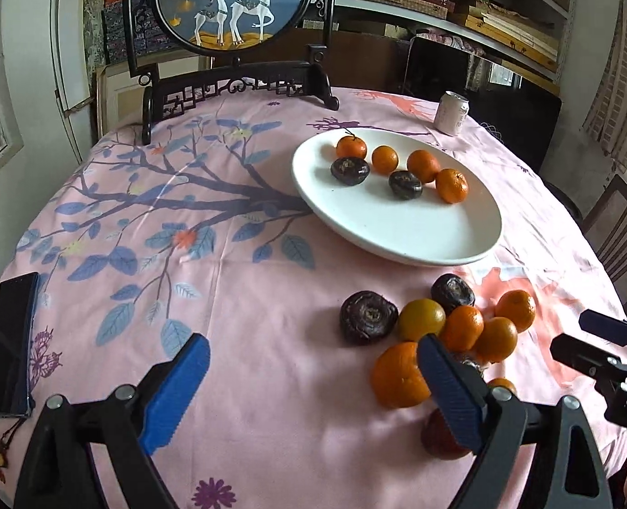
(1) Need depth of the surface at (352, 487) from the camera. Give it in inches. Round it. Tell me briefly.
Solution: Looks like 5 in.
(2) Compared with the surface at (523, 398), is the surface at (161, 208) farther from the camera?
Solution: Yes
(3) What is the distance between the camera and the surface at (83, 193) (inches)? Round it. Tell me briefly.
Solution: Somewhere near 11 in.
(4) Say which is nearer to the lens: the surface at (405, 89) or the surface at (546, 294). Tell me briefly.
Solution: Pretty sure it's the surface at (546, 294).
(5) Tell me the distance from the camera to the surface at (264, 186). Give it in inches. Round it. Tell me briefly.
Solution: 12 in, roughly.
